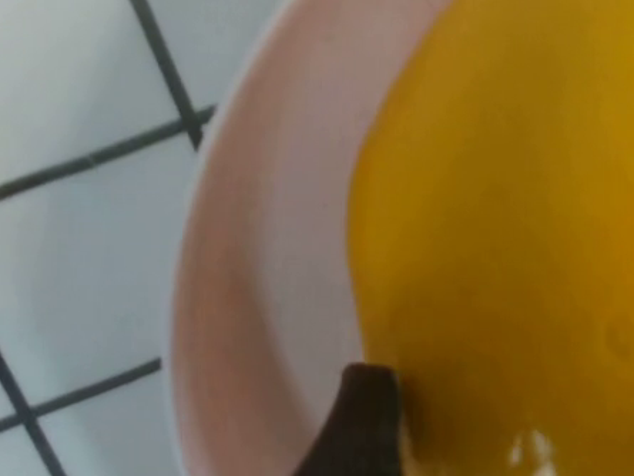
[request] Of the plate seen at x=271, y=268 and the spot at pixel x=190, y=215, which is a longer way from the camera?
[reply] plate seen at x=271, y=268
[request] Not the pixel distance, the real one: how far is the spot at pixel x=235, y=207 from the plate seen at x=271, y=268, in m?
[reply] 0.016
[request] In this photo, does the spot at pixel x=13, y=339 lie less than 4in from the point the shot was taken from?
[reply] No.
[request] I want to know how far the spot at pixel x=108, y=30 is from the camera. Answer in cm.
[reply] 14.8
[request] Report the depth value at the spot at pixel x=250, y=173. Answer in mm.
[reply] 144
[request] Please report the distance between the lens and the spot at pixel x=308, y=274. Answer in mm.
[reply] 159
